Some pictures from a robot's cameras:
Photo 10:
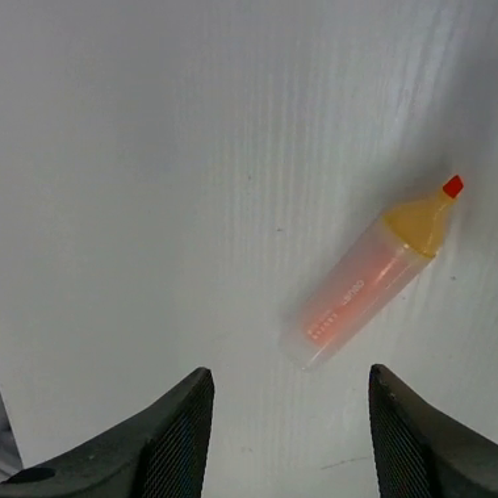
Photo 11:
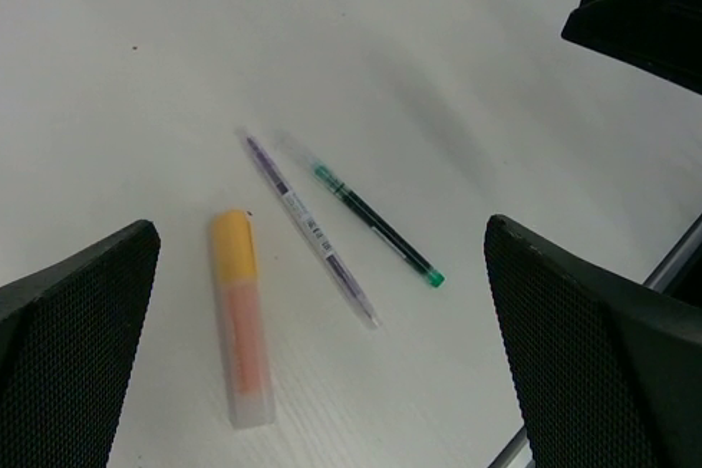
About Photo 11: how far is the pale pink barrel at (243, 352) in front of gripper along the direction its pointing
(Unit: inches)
1.3

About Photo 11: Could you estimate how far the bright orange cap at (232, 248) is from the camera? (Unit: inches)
12.6

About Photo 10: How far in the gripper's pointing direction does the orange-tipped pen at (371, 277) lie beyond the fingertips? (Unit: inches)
2.0

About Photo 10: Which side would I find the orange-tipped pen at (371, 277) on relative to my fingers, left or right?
right

